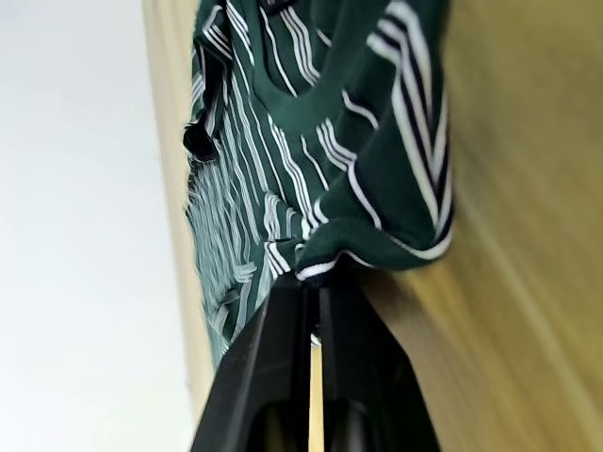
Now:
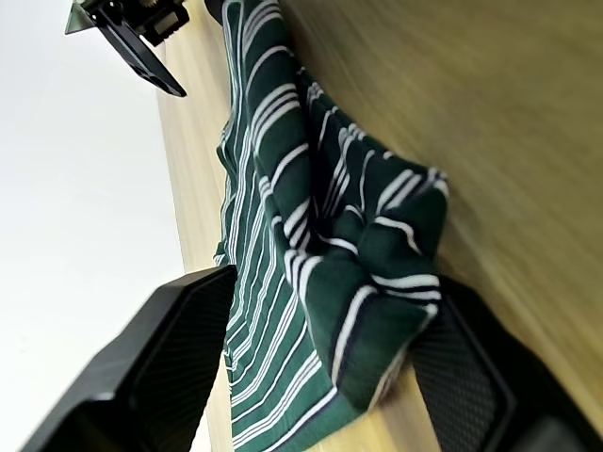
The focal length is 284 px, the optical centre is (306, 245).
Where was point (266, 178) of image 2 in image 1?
moved
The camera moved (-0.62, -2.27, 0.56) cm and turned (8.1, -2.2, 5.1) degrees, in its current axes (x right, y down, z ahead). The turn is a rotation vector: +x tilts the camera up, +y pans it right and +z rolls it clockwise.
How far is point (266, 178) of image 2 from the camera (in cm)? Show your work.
Same point in image 1: it moved, so can't triangulate
Estimated depth ≈ 12.7 cm
